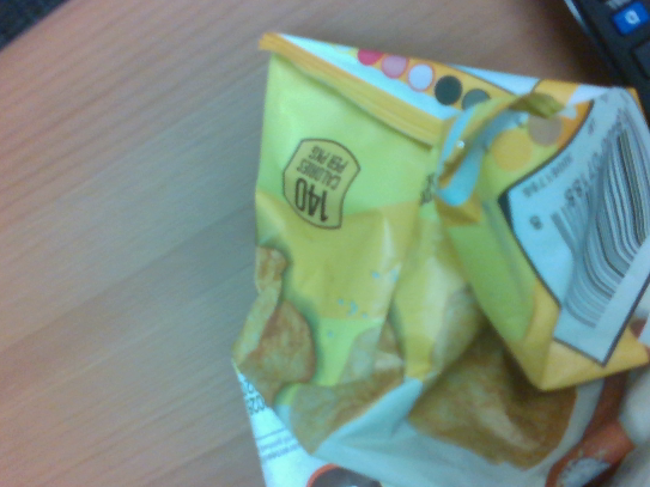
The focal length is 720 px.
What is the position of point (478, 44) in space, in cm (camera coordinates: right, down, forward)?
(3.3, -4.3, 15.9)

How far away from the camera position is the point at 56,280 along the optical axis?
18.0 centimetres

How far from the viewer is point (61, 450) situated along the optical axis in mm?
189

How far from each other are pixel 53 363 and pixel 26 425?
0.063 ft

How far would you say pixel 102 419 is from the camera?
186mm

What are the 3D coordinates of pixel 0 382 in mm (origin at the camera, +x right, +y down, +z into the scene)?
(-83, 35, 186)

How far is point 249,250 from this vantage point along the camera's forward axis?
17.4cm

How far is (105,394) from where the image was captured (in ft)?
0.606

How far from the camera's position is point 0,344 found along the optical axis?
0.184 meters

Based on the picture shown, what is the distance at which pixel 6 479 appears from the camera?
0.630 ft

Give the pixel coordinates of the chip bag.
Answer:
[432, 308]

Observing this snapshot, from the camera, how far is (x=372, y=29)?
6.31 inches

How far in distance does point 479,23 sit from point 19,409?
0.482 feet
